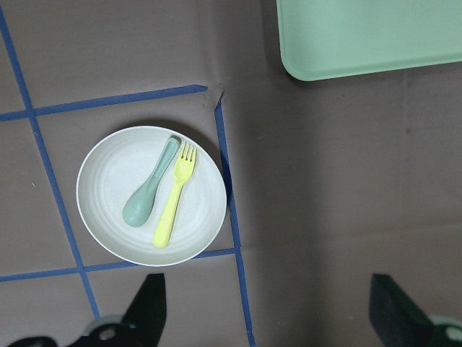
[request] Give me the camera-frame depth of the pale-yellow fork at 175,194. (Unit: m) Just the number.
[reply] 0.462
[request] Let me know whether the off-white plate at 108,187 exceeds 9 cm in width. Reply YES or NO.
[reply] YES
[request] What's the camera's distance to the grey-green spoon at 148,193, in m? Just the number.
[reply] 0.466
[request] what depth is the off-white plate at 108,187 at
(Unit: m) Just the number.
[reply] 0.465
